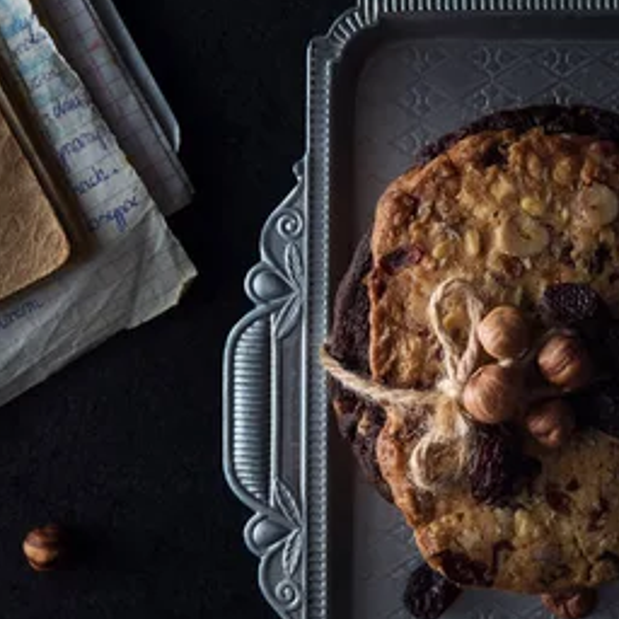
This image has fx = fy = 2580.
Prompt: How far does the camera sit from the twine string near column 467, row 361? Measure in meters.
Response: Its depth is about 0.673 meters.

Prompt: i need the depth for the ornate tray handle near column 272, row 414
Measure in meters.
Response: The depth is 0.748 meters.

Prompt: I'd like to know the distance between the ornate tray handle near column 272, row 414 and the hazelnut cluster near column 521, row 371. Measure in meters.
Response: It's about 0.107 meters.

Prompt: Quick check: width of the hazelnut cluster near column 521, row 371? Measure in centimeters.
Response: Close to 3.4 centimeters.

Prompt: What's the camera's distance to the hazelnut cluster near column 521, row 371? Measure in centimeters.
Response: It's 66.7 centimeters away.

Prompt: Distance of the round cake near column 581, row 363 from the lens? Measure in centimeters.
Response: I'd say 66.3 centimeters.

